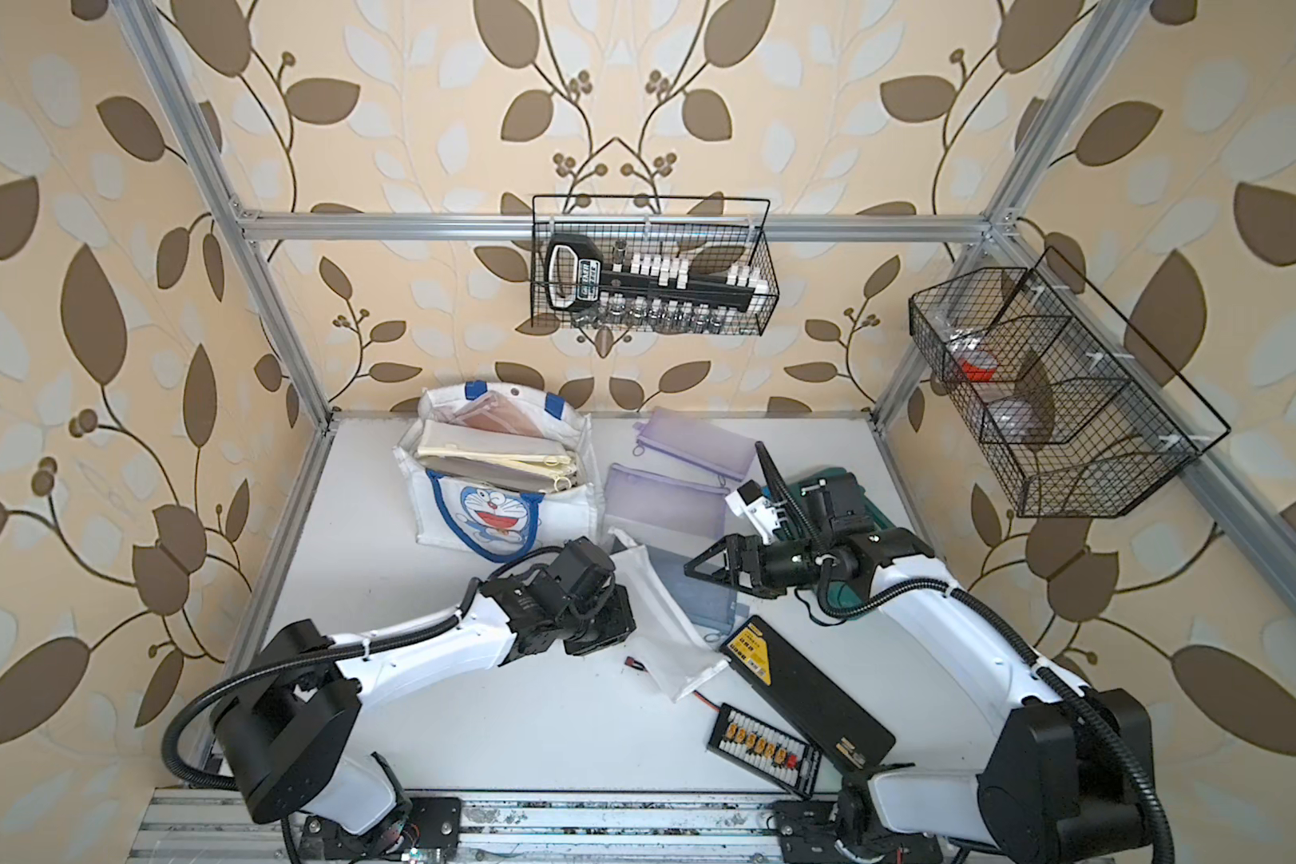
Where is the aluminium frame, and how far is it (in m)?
(487, 834), 0.762 m
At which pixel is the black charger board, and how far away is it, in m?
(790, 761), 0.794 m
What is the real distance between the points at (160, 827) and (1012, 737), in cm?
96.5
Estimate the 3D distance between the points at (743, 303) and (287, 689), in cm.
75.4
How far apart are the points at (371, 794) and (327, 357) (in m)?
0.84
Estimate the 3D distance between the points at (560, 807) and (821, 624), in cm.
41.8
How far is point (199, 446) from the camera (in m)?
0.88
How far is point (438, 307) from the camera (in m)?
1.07
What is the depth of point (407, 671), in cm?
49.0
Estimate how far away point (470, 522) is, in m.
0.96
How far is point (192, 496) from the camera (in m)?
0.87
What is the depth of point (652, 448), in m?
1.18
